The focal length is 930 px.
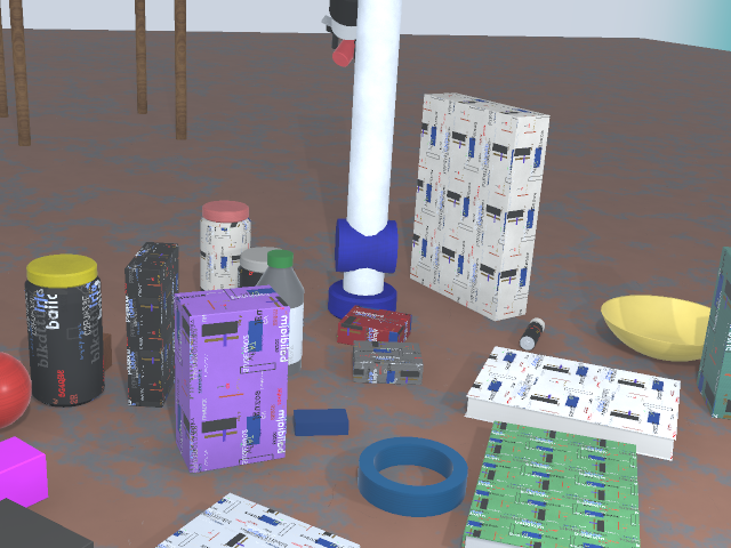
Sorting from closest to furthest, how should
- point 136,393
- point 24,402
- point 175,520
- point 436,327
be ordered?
point 175,520, point 24,402, point 136,393, point 436,327

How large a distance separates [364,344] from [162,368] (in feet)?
0.84

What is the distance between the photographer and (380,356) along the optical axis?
1099 millimetres

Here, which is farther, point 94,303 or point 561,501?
point 94,303

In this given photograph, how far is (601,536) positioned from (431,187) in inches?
26.98

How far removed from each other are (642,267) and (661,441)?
0.66 meters

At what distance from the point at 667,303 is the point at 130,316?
0.75 m

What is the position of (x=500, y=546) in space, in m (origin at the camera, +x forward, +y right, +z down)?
(0.784, 0.115, 0.231)

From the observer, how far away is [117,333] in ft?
3.88

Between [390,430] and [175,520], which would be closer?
[175,520]

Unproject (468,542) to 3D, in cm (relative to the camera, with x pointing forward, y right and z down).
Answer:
(79.1, 8.8, 23.0)

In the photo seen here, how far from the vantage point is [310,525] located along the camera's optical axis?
0.79 m

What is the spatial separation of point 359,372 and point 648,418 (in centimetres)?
32.7

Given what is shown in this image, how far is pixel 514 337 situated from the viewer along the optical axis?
1.25m

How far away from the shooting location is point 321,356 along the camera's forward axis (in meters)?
1.15

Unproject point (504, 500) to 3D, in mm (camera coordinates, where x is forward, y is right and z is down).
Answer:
(840, 126, 206)

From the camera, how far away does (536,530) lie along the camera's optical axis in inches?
31.47

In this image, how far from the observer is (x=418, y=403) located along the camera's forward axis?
104.9 cm

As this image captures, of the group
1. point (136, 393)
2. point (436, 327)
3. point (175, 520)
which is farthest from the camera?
point (436, 327)

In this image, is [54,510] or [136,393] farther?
[136,393]

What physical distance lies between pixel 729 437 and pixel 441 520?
378 mm

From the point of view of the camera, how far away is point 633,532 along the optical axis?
2.639 ft

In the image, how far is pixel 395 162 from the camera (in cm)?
224.6
